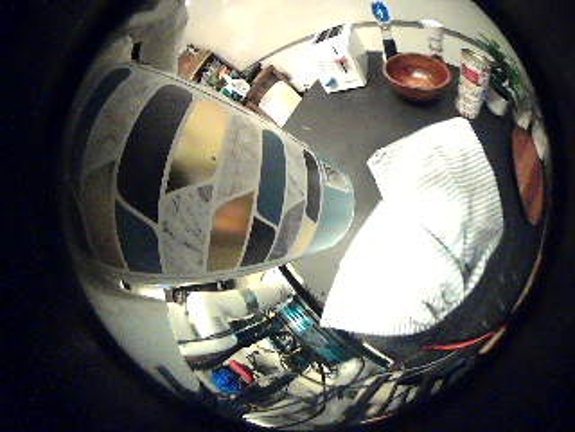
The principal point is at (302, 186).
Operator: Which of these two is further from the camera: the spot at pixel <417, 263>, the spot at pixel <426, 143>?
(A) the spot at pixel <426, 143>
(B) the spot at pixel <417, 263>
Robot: A
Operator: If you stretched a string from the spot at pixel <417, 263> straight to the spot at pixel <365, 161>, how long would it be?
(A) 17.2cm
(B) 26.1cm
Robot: B
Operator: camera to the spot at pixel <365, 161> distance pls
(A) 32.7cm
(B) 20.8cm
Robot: A
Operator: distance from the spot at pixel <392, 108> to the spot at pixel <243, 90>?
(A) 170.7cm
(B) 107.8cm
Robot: B
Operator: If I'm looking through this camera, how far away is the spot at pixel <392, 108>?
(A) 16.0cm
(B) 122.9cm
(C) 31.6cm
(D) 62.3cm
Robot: C
